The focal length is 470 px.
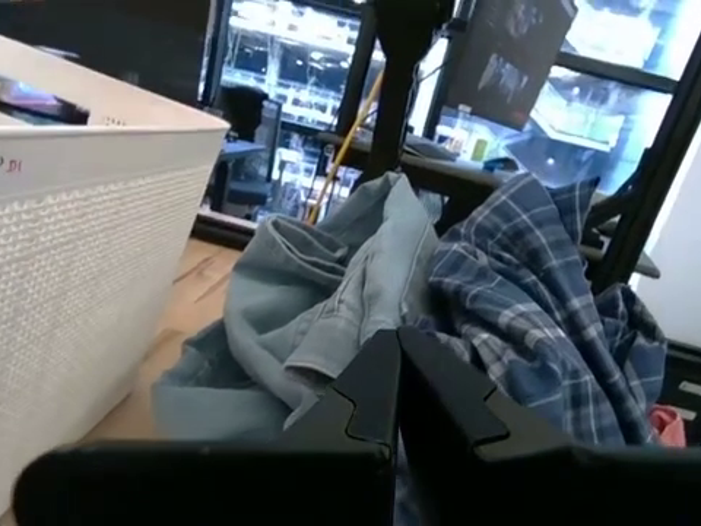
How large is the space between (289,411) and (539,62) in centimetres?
128.8

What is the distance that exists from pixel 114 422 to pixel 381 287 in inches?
8.54

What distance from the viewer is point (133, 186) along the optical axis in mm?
224

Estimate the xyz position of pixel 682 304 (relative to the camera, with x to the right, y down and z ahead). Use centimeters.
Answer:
(195.8, 24.6, 279.9)

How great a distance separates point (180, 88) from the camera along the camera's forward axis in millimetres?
2901

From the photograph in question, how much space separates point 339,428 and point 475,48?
3.706 ft

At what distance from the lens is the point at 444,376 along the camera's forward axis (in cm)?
7.7

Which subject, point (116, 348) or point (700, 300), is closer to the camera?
point (116, 348)

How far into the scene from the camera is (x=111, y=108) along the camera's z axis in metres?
0.329

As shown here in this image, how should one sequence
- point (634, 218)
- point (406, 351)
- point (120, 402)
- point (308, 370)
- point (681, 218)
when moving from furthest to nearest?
point (681, 218) → point (634, 218) → point (120, 402) → point (308, 370) → point (406, 351)

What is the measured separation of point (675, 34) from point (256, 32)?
2.598 meters

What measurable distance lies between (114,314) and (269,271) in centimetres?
14.2

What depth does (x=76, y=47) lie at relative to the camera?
9.343 feet

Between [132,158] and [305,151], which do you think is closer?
[132,158]

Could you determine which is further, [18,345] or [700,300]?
[700,300]

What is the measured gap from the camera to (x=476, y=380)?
7.6 centimetres

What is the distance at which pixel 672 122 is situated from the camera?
634 mm

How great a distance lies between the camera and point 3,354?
0.183 meters

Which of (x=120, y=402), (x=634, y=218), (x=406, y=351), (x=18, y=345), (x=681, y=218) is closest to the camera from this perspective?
(x=406, y=351)

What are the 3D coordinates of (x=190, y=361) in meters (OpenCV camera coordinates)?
(-0.112, 0.069, 0.326)

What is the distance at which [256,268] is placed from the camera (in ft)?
1.296

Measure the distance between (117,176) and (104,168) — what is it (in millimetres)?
13

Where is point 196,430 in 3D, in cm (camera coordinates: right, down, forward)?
(-8.6, 9.3, 26.0)
